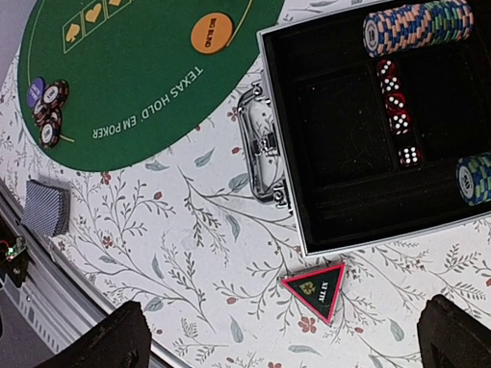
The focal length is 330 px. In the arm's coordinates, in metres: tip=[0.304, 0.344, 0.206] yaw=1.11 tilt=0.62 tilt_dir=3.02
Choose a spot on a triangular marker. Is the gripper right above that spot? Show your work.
Triangular marker: at (315, 289)
Where the gripper would land: (331, 246)
Offset right in the picture ~ -0.018 m
Offset up in the picture ~ -0.043 m
Picture right, in the arm's axes = (cos(yaw), sin(yaw)) = (cos(1.11), sin(1.11)) = (0.445, 0.896)
Picture up, in the arm's axes = (-sin(yaw), cos(yaw)) = (-0.896, 0.445)
Move = offset right * picture right + offset up * picture up = -0.018 * (0.445, 0.896) + (-0.043) * (-0.896, 0.445) = (0.031, -0.035) m
Goal = tip + move = (0.304, 0.344) + (0.031, -0.035) = (0.335, 0.309) m
Length of the move = sqrt(0.031**2 + (-0.035)**2) = 0.047 m
Lined up (within 0.02 m)? 0.047 >= 0.02, so no
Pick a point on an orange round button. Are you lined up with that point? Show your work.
Orange round button: at (213, 31)
Where the gripper would land: (331, 246)
Offset right in the picture ~ -0.116 m
Offset up in the picture ~ 0.216 m
Picture right, in the arm's axes = (cos(yaw), sin(yaw)) = (cos(1.11), sin(1.11)) = (0.445, 0.896)
Picture up, in the arm's axes = (-sin(yaw), cos(yaw)) = (-0.896, 0.445)
Move = offset right * picture right + offset up * picture up = -0.116 * (0.445, 0.896) + 0.216 * (-0.896, 0.445) = (-0.245, -0.008) m
Goal = tip + move = (0.304, 0.344) + (-0.245, -0.008) = (0.059, 0.336) m
Length of the move = sqrt((-0.245)**2 + (-0.008)**2) = 0.245 m
Lined up (within 0.02 m)? 0.245 >= 0.02, so no
